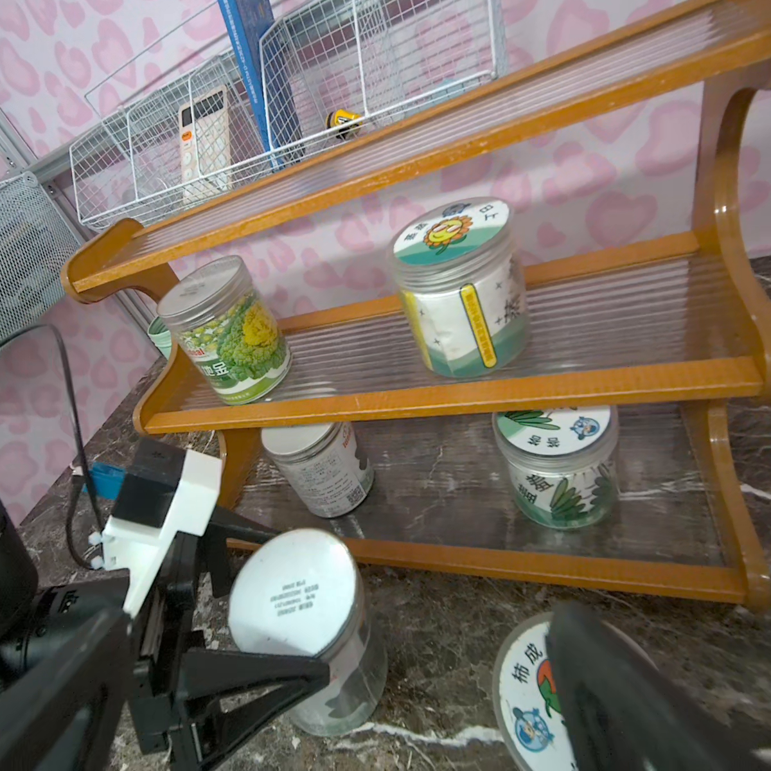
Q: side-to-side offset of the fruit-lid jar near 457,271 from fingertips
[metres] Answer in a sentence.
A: Lining my fingers up with the fruit-lid jar near 457,271 takes a sideways move of 0.071 metres right.
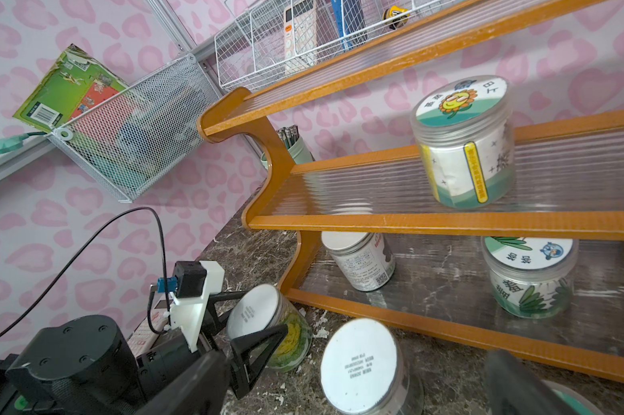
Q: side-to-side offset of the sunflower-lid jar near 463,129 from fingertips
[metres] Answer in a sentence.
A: Lining my fingers up with the sunflower-lid jar near 463,129 takes a sideways move of 0.087 metres right.
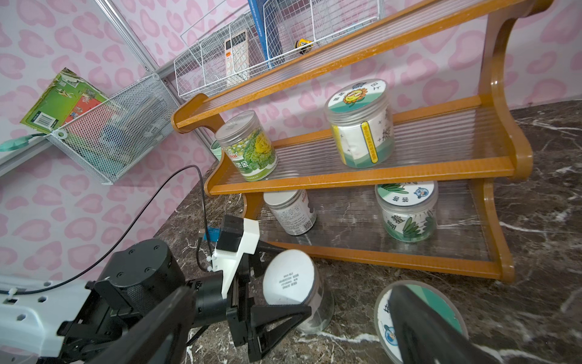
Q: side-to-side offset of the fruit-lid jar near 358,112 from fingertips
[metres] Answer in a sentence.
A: Lining my fingers up with the fruit-lid jar near 358,112 takes a sideways move of 0.083 metres right.
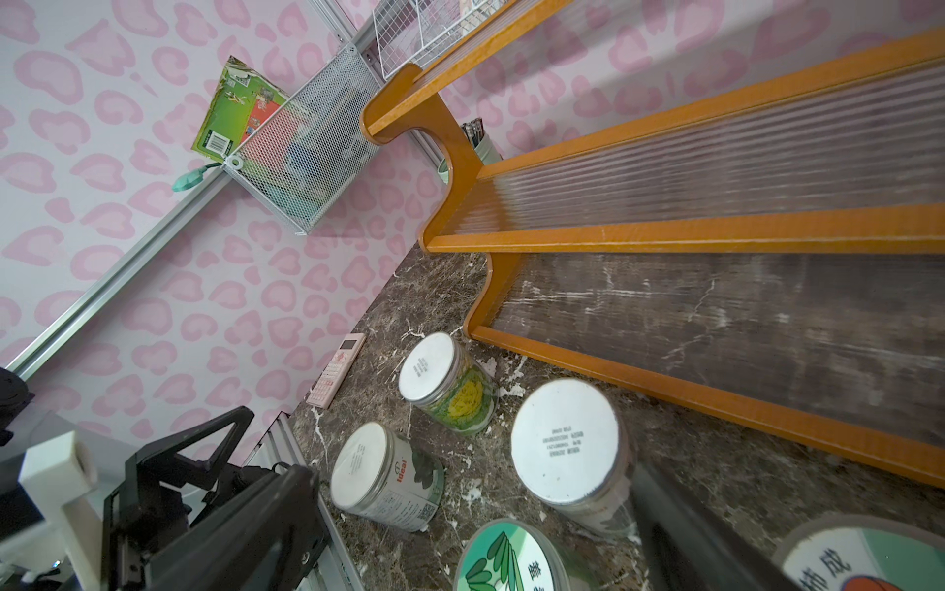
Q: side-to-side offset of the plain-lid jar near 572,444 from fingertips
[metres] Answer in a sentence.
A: Lining my fingers up with the plain-lid jar near 572,444 takes a sideways move of 0.073 metres right.
